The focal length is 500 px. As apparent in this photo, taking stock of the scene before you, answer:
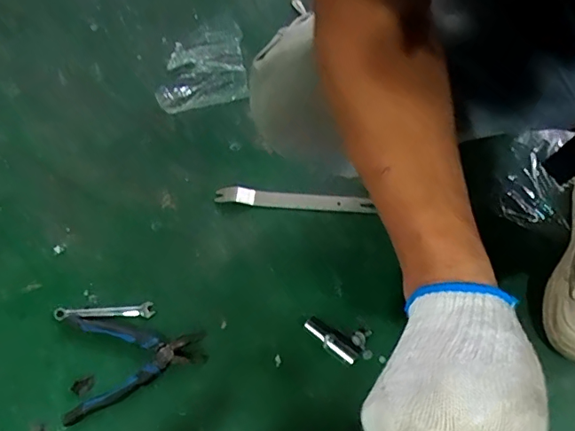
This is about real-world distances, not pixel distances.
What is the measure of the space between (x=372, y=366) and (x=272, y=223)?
238mm

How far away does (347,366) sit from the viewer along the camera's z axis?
65.7cm

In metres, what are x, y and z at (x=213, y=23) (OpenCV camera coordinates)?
(-0.118, -0.307, 0.806)

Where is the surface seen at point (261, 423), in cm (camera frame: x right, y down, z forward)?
(-3.4, 26.7, 64.8)

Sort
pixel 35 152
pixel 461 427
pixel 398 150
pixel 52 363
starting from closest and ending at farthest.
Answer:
1. pixel 461 427
2. pixel 398 150
3. pixel 52 363
4. pixel 35 152

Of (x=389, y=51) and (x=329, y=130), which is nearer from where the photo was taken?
(x=389, y=51)

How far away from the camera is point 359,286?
2.290 feet

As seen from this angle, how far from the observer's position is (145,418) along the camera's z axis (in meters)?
0.652

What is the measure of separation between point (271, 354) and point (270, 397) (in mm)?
55

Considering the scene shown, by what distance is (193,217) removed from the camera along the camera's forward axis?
0.731 m

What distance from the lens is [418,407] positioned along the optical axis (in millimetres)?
226

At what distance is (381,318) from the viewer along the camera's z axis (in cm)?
67.9

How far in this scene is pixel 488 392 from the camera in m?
0.226

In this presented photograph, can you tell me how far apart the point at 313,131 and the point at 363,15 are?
0.131 metres

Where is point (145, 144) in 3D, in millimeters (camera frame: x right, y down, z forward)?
(-222, -111, 786)

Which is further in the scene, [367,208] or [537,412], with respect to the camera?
[367,208]

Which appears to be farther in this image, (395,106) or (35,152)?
(35,152)

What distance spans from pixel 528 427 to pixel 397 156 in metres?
0.154

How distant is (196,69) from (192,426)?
1.685 feet

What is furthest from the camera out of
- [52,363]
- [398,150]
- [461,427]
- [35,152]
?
[35,152]

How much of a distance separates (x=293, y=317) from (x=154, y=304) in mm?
192

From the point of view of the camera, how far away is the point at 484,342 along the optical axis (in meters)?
0.240

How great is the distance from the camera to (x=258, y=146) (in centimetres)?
76.7
